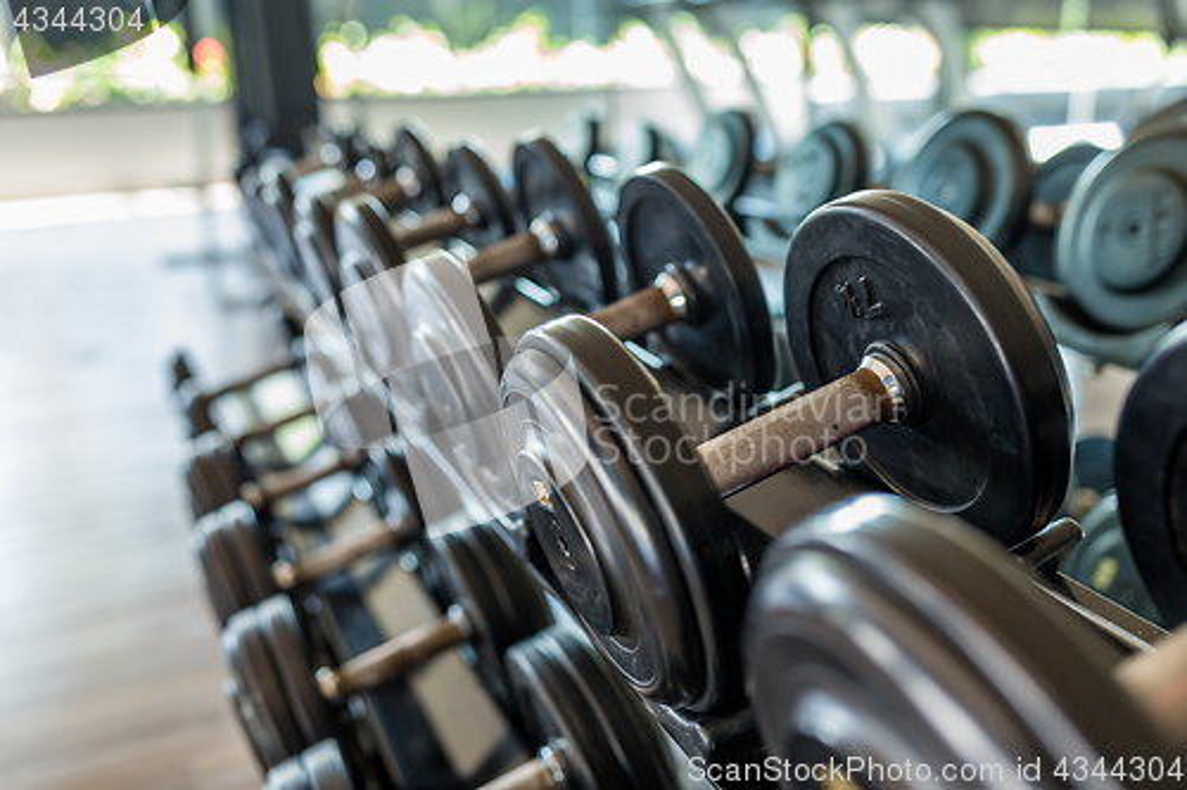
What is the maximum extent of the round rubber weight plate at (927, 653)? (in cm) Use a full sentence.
Based on the photo, the length of the round rubber weight plate at (927, 653) is estimated at 16.1 cm.

